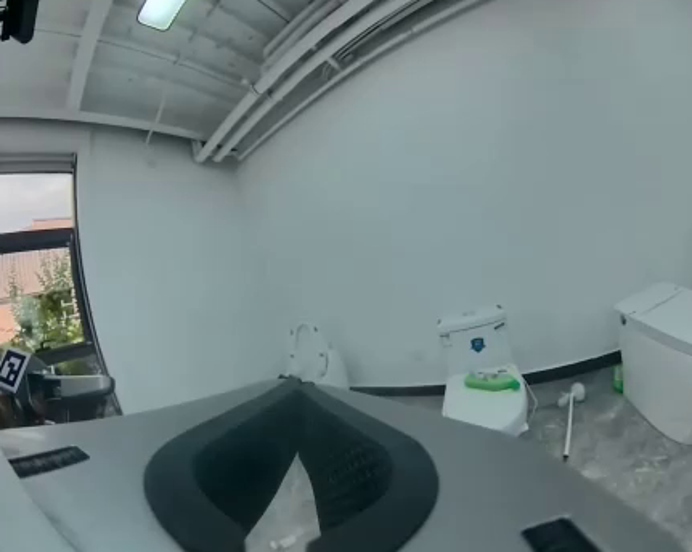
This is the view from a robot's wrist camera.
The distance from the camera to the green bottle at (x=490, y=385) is 122 cm.
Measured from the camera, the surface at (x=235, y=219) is 280 cm away.
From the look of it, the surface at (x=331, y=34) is 158 cm from the camera.
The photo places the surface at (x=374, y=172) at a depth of 215 cm.
